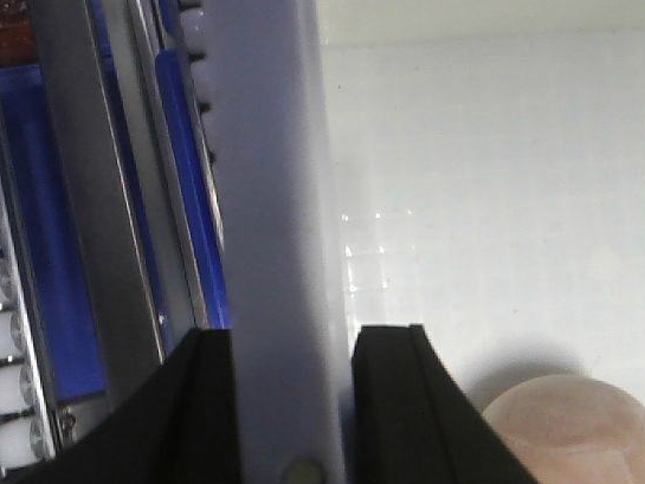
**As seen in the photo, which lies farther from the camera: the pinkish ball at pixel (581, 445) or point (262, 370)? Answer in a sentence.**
Of the pinkish ball at pixel (581, 445) and point (262, 370), the one with the larger depth is the pinkish ball at pixel (581, 445).

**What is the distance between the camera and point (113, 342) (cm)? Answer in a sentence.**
Point (113, 342) is at a depth of 35.4 cm.

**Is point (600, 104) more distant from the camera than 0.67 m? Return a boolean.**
False

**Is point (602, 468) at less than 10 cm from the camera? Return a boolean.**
False

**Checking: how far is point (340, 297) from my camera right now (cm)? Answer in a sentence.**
Point (340, 297) sits 7.8 cm from the camera.

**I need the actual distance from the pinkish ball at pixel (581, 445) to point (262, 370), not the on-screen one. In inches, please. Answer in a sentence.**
The pinkish ball at pixel (581, 445) and point (262, 370) sit about 7.1 in from each other.

